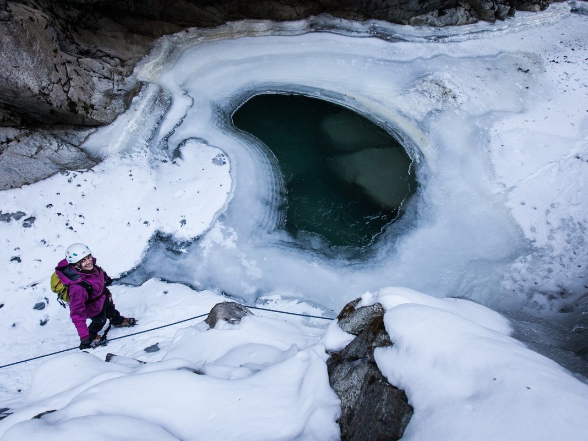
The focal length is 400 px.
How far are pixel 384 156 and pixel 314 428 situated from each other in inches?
195

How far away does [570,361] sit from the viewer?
2.69m

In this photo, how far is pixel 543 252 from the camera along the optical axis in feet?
16.8

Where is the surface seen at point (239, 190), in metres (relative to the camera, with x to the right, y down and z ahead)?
(-0.82, -0.45, 5.94)

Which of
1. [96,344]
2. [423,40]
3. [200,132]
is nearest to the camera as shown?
[96,344]

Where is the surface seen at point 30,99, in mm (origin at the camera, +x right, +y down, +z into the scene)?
(-3674, -1681, 5448)

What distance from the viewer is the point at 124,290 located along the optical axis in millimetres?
4941

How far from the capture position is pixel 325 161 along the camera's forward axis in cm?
663

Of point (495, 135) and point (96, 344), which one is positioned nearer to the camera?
point (96, 344)

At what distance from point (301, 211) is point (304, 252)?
2.66 ft

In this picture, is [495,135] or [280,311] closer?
[280,311]

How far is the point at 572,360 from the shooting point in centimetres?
272

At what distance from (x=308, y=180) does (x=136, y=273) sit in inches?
114

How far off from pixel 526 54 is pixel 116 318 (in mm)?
9262

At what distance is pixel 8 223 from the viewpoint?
5.06 meters

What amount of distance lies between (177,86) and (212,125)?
120cm

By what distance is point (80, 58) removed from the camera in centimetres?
630

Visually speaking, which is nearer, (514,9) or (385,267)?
(385,267)

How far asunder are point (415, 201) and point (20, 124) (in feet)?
19.4

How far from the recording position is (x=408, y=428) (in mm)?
2225

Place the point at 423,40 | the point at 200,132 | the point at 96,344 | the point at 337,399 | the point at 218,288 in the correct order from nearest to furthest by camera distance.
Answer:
1. the point at 337,399
2. the point at 96,344
3. the point at 218,288
4. the point at 200,132
5. the point at 423,40

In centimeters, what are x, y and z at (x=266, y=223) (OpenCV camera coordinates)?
(-39, 5, 567)

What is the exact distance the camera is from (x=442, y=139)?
6722mm
